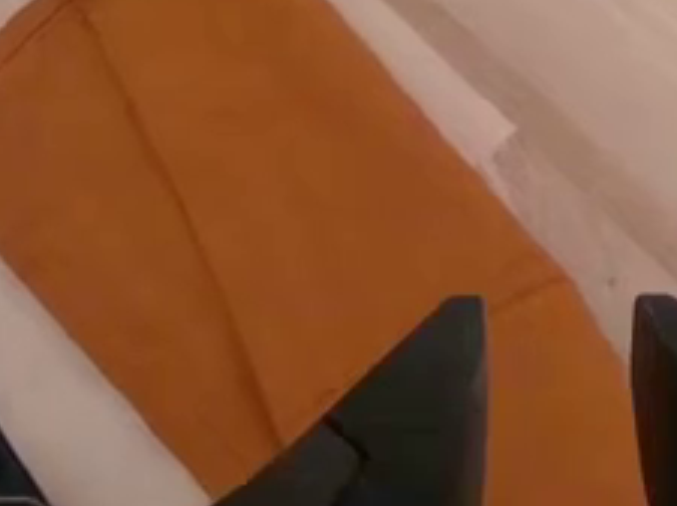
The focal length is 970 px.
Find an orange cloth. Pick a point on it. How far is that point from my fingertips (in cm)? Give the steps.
Where the fingertips would meet: at (576, 332), depth ≈ 10.9 cm
Orange cloth: at (182, 149), depth ≈ 34.9 cm
Ahead = object depth − fingertip depth = 34.9 − 10.9 = 24.0 cm
Right of the fingertips ≈ -11.8 cm
Down from the fingertips ≈ -2.5 cm
Distance = √(ahead² + right² + down²) = √(24.0² + (-11.8)² + (-2.5)²) = 26.9 cm
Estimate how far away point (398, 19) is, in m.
0.36
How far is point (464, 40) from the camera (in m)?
0.36
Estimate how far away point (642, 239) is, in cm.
31.8
